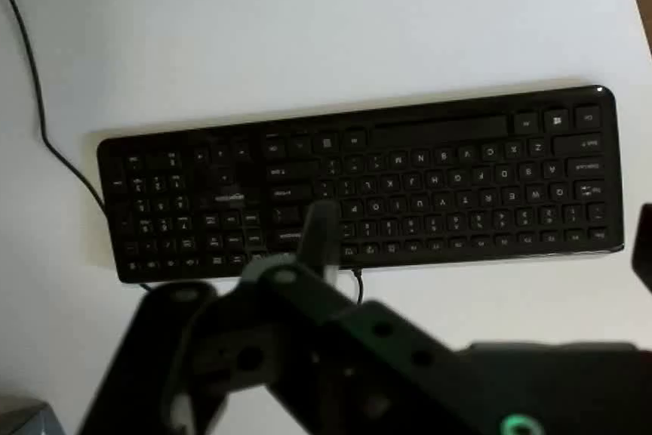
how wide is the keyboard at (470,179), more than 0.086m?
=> yes
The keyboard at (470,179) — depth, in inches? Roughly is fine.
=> 18
